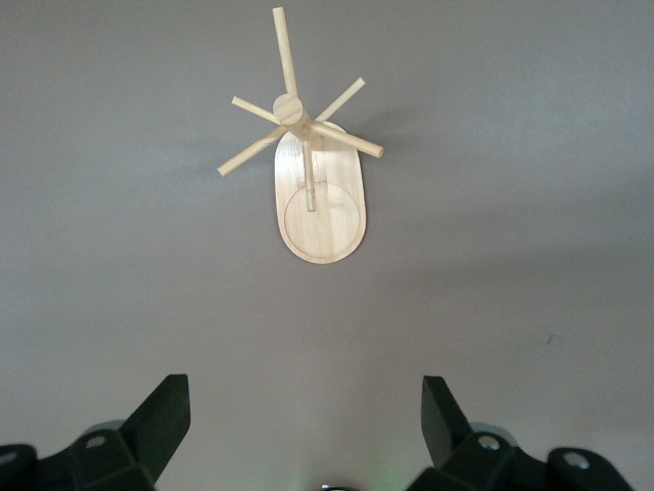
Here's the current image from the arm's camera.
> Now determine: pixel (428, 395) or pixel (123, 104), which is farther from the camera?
pixel (123, 104)
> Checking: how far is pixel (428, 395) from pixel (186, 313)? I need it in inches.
approximately 23.6 inches
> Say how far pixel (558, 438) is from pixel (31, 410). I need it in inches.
approximately 36.9 inches
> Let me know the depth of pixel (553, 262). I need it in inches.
approximately 24.7 inches
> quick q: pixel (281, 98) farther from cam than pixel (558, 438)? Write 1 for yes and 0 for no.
0
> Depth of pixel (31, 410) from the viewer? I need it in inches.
approximately 28.0 inches
